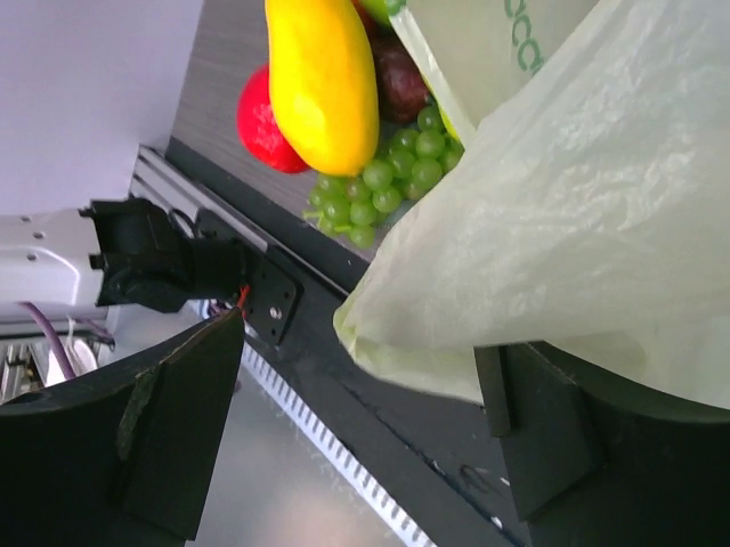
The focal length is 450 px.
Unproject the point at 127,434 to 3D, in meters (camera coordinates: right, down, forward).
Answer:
(-0.043, 0.029, 0.080)

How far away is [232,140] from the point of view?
0.49 m

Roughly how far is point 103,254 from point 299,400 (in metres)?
0.20

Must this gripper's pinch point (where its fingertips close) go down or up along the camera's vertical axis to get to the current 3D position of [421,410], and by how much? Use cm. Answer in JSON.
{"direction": "down", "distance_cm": 8.2}

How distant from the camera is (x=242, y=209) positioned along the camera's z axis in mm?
484

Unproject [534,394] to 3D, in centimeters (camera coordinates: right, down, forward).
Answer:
(3.8, 2.8, 10.2)

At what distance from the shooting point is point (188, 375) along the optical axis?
0.11m

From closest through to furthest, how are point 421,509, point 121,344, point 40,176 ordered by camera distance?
point 421,509
point 40,176
point 121,344

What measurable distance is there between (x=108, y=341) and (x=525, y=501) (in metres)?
0.72

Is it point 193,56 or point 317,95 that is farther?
point 193,56

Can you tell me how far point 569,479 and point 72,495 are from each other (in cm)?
8.5

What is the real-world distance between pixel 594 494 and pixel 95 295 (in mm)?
367

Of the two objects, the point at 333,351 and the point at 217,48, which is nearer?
the point at 333,351

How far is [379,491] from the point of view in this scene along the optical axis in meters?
0.34

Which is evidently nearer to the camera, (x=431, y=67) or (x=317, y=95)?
(x=431, y=67)

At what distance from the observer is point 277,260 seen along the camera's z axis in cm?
43.0

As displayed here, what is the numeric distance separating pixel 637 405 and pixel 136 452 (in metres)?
0.09

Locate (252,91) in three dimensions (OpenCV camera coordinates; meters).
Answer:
(-0.080, -0.128, 0.313)

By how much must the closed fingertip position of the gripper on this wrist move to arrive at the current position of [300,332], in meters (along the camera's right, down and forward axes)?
(-0.057, 0.036, 0.257)

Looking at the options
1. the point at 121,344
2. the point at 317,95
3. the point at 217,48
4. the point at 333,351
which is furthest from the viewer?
the point at 121,344

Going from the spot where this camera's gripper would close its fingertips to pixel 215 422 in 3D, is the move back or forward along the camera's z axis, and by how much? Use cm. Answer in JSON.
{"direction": "back", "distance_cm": 2.5}

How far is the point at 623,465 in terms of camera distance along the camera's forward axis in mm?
67

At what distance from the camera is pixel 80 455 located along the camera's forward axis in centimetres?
6.7

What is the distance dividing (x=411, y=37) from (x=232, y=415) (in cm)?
43.8

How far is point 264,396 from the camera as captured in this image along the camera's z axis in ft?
1.44

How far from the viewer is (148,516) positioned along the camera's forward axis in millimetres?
88

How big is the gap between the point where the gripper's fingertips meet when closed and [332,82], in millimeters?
160
